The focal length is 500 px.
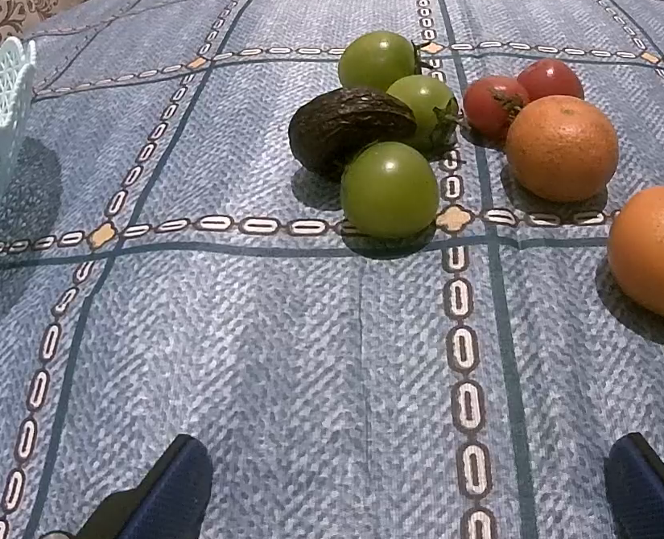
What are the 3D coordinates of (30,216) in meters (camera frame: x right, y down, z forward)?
(-0.137, -0.026, 0.193)

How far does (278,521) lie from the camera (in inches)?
4.11

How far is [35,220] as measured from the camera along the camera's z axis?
0.190m

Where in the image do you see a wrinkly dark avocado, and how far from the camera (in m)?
(347, 127), 0.150 m

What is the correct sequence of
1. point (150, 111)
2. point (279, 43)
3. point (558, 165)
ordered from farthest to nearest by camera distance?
point (279, 43) > point (150, 111) > point (558, 165)

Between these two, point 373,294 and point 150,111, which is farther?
point 150,111

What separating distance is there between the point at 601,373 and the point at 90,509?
141 millimetres

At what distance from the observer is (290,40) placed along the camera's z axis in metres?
0.258

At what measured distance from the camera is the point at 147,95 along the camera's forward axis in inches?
9.55

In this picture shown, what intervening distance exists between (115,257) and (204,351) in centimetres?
5.6

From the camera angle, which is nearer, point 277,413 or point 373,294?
point 277,413

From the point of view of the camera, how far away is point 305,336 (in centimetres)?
13.6

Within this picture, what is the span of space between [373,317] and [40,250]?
0.138 metres

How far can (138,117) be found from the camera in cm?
22.9

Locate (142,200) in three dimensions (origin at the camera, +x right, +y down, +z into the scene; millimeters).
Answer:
(-74, -27, 182)

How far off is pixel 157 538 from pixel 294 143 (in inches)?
4.86

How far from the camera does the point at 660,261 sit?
4.27 inches

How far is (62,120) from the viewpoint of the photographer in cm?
24.3
